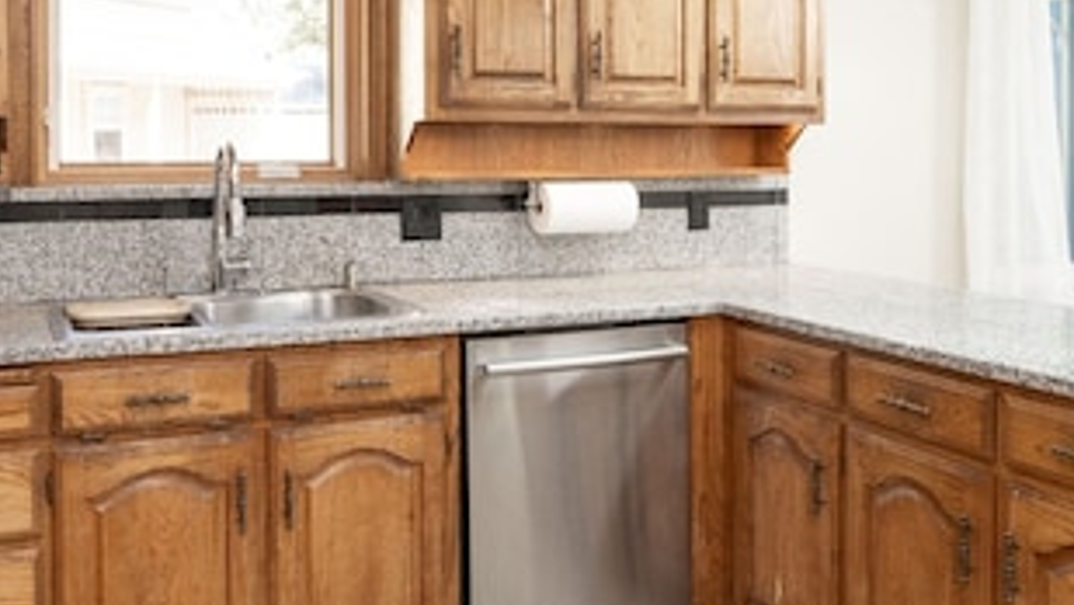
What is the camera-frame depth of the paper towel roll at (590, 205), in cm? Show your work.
Opposite edges: (527, 209), (640, 209)
Actual span across the line of sight ≈ 30.8 cm
Span in pixels = 640 - 527 = 113 px
Focal length ≈ 1200 px
Distance from the camera = focal length · actual span / span in pixels = 1200 · 30.8 / 113 = 327.1 cm
